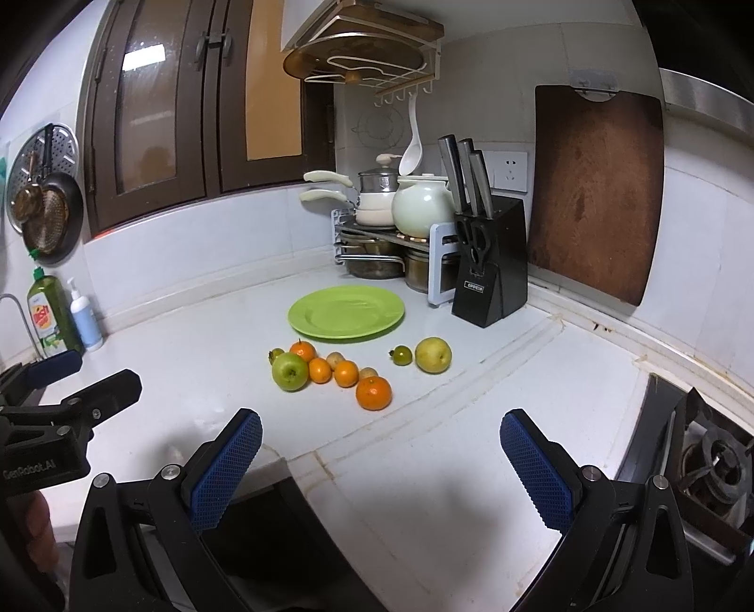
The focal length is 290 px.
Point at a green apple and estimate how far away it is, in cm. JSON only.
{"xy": [290, 371], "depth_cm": 35.8}
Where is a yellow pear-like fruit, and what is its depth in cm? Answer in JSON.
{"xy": [433, 355], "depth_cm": 38.2}
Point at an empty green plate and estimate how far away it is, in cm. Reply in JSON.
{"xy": [346, 313], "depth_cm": 56.7}
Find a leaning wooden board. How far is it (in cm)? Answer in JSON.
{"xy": [596, 189], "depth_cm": 37.3}
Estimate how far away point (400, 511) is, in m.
0.22
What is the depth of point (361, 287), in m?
0.64
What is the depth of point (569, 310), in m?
0.52
